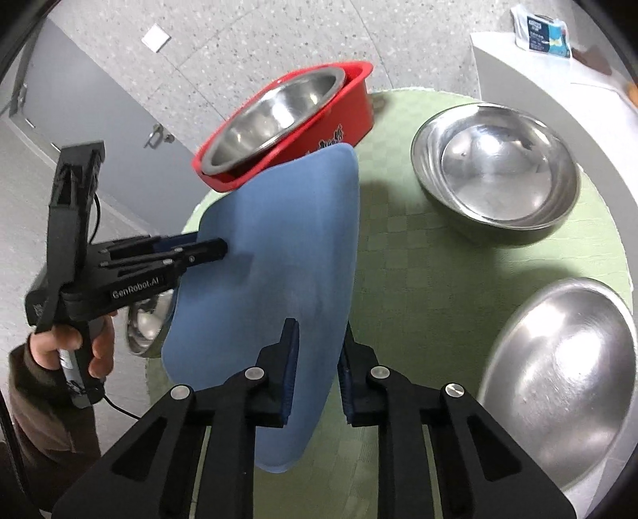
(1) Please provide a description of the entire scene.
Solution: A table covered with a green checked cloth holds several shiny metal bowls, a red basin and a flat blue item with rounded corners. Black gripper jaws extend in from the bottom edge, and a person's hand holds another black gripper device on the left. A grey tiled floor and a grey door or panel are visible behind the table.
(2) The green cloth at 419,280 further away than the point at 132,141? Yes or no?
Solution: no
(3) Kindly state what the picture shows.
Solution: The picture shows black grippers near a cloth-covered table bearing metal bowls, a red basin and a flat blue item.
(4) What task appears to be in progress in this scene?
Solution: Handling items on a table
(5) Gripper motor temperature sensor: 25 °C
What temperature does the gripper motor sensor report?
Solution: 25 °C
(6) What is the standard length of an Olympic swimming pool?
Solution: 50 metres
